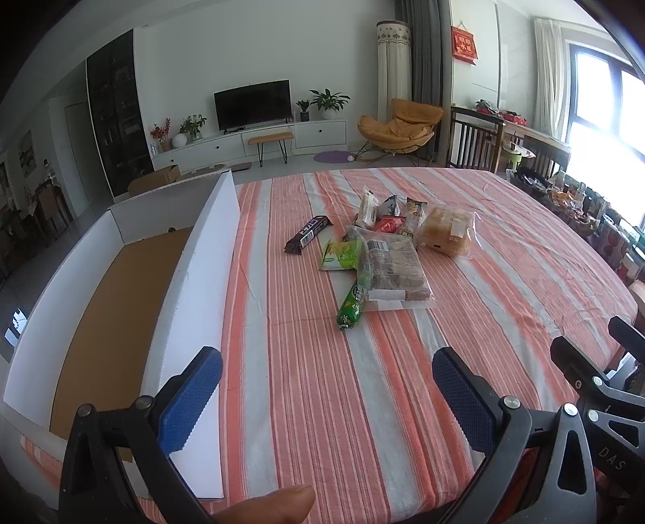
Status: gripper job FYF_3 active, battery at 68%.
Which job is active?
Gripper job FYF_3
Distance from camera to the bagged bread loaf at 446,234 minus distance to the green sausage stick at 355,296: what is it? Roughly is fine.
Approximately 6 cm.
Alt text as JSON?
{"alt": "Packaged snacks beside an open box on a striped tablecloth in a living room, with black grippers in the foreground"}
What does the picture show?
Black grippers reach toward packaged snacks and an open box on a striped table in a bright living room.
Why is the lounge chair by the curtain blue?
The lounge chair is not blue; it is tan-orange.
